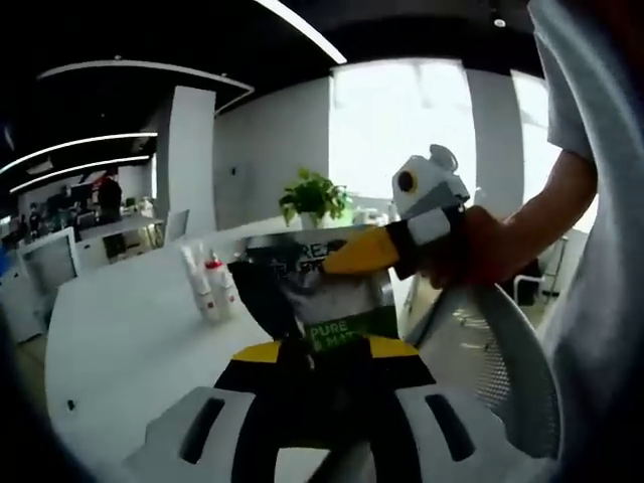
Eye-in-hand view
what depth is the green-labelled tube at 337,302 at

around 11.6 centimeters

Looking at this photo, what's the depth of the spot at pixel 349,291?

around 12.1 centimeters

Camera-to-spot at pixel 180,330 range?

around 36.1 centimeters

